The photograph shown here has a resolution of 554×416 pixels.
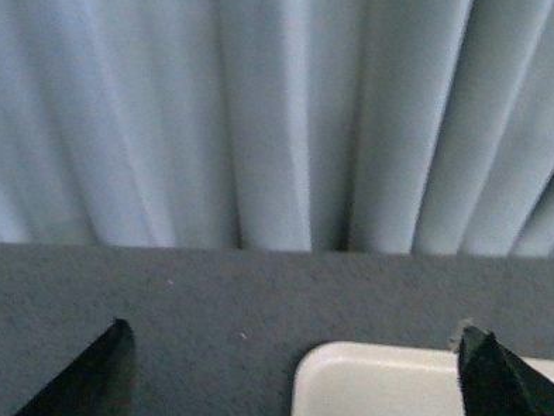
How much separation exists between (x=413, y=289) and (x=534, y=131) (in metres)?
0.14

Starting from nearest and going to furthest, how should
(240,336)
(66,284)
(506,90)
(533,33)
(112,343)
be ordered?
(112,343), (533,33), (506,90), (240,336), (66,284)

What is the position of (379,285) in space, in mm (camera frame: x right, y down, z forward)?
(81, 62, 451)

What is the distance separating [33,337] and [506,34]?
0.38 metres

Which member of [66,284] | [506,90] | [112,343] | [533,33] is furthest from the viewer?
[66,284]

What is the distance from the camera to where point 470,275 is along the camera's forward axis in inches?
18.10

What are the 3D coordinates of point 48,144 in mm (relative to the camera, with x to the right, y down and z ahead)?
(-186, -52, 449)

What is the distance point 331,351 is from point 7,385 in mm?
225

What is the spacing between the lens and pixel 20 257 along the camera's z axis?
478 millimetres

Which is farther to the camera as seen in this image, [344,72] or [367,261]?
[367,261]

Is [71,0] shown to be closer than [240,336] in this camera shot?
Yes

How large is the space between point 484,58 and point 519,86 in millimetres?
31

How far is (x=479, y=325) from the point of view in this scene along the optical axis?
41.7 centimetres

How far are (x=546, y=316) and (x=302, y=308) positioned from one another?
0.590 feet

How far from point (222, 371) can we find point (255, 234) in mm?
134

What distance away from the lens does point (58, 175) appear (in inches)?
18.65

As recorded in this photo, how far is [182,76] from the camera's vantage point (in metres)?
0.42

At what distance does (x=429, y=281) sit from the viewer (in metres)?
0.45

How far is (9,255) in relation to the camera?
1.574ft

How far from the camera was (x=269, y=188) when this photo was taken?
17.16 inches

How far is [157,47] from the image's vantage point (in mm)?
399

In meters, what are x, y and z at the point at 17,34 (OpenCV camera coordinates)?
(-0.177, -0.118, 0.375)

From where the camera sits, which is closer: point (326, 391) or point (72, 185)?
point (326, 391)
